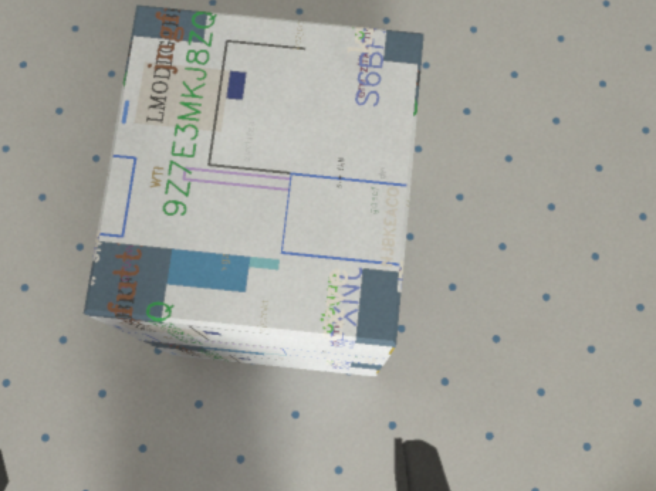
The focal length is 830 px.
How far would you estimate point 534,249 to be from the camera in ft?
0.837

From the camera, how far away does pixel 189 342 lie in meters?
0.200

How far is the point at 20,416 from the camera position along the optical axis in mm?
246

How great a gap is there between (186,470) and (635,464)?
130 millimetres

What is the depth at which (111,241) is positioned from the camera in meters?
0.164

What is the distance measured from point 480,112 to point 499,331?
70 mm

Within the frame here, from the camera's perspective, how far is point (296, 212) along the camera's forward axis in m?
0.165

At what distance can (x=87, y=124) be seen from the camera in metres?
0.266

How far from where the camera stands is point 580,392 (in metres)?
0.245

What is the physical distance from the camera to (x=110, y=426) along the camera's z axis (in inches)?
9.64

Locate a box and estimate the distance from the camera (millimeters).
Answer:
[259,190], 166 millimeters

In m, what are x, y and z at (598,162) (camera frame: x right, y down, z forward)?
(0.085, -0.026, 0.261)

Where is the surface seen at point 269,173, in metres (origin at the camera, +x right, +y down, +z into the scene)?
(-0.012, -0.014, 0.166)
